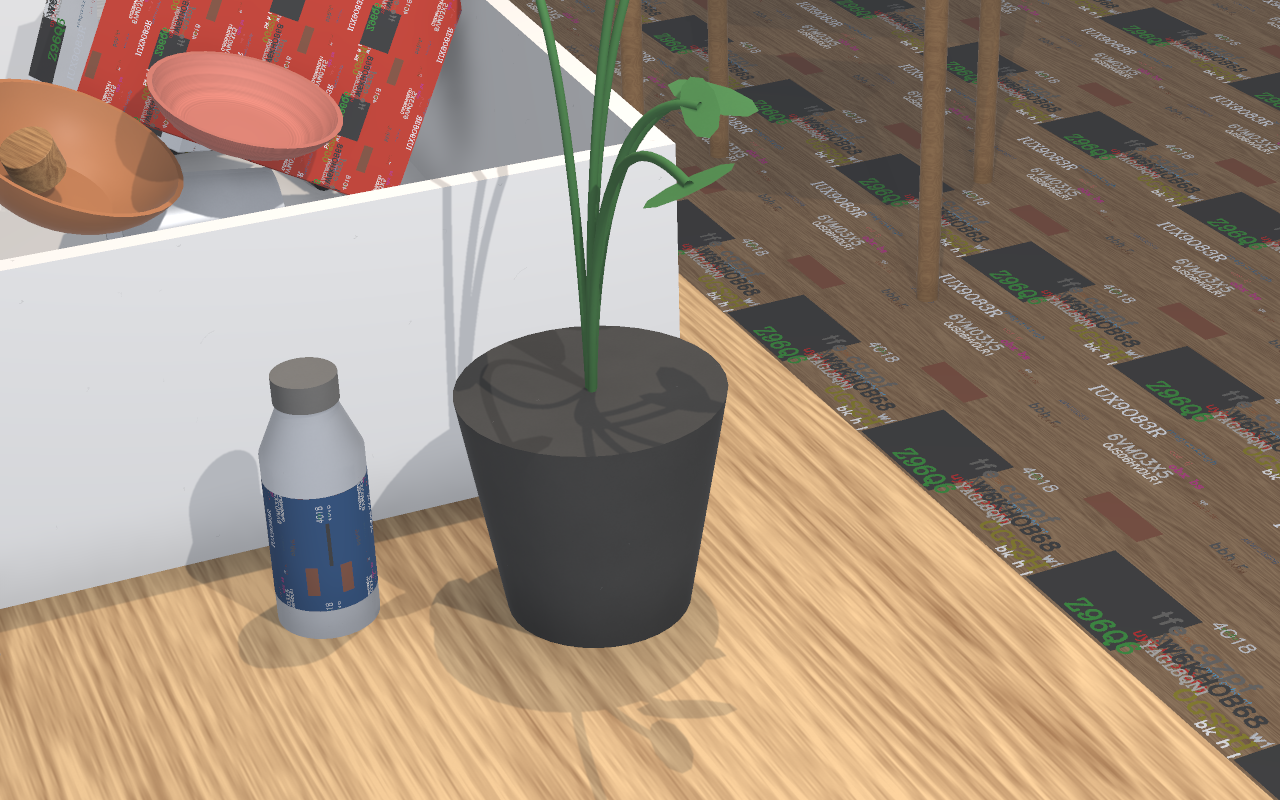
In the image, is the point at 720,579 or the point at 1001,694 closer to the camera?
the point at 1001,694

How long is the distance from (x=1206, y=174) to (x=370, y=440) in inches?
91.12

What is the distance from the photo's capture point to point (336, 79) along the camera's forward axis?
1373mm

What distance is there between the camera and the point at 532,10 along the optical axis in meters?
3.917

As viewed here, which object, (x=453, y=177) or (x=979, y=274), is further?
(x=979, y=274)

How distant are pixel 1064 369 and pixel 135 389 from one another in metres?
1.825

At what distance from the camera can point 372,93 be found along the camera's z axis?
1.378 m

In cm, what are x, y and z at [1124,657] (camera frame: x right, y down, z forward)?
(46.3, 24.6, 223.4)

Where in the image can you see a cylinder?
[33, 159]

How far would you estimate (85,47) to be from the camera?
1495mm

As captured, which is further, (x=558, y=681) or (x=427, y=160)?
(x=427, y=160)

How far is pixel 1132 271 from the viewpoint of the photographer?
2.974 m

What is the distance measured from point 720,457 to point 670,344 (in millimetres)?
142

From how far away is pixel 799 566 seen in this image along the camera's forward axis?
111.0 cm

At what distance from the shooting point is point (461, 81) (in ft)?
4.604

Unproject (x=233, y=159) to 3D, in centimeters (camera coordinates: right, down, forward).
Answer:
(-27.2, -16.1, 156.4)

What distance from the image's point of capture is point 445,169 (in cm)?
147.7

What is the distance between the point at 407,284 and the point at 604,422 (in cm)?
14.9
